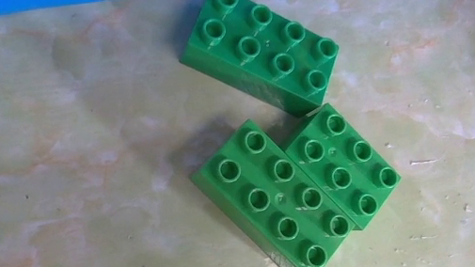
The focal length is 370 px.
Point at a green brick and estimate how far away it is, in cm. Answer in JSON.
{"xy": [265, 55], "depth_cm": 15.7}
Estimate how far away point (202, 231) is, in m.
0.159
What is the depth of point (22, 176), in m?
0.147
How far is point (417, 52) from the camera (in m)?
0.199
